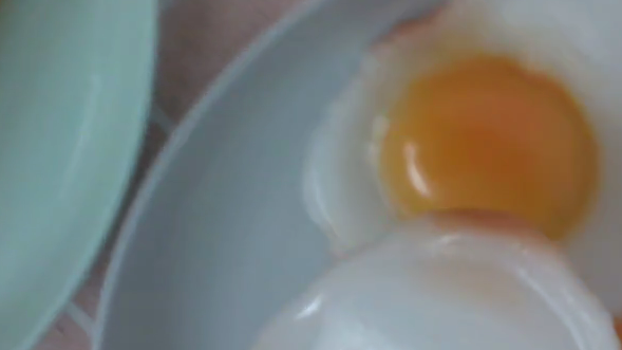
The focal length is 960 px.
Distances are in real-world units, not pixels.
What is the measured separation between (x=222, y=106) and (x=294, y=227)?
29 mm

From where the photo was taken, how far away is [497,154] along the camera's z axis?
18.4 centimetres

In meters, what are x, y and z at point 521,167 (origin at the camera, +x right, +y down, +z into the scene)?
(0.040, -0.001, 0.184)

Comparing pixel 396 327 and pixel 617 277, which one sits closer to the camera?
pixel 396 327

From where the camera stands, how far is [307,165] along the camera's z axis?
0.641ft

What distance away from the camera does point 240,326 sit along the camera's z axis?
0.201m

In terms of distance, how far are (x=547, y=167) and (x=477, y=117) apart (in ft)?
0.053

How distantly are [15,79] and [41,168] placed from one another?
0.018 metres

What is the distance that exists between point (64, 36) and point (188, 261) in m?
0.052

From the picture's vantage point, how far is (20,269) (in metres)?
0.188

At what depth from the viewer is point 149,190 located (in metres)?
0.193

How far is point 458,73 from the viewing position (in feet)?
0.614

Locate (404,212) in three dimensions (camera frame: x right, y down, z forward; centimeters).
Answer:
(1.9, 0.7, 18.9)

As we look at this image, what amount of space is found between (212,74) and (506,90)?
2.30 inches

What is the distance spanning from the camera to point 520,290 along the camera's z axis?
13.6cm

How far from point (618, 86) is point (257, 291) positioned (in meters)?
0.082

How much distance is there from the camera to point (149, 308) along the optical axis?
7.85 inches

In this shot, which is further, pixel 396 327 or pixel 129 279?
pixel 129 279

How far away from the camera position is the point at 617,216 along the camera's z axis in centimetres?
18.7

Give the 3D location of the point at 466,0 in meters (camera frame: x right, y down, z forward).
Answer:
(0.030, -0.033, 0.186)
